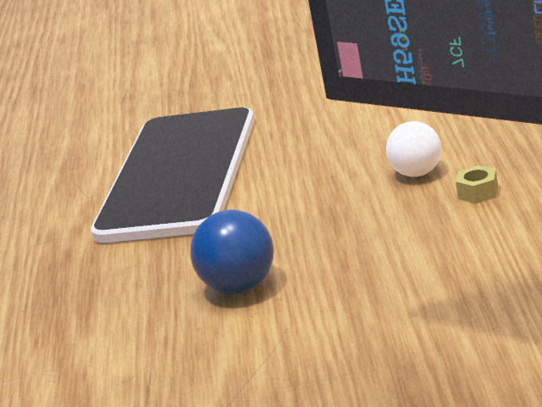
Prompt: Find the true width of the ball at (413, 149).
Response: 2.8 cm

Prompt: The nut at (477, 184) to the ball at (413, 149), how far?
Response: 4.2 cm

Prompt: What's the minimum gripper opening that fits around the nut at (477, 184)?
Response: 2.0 cm

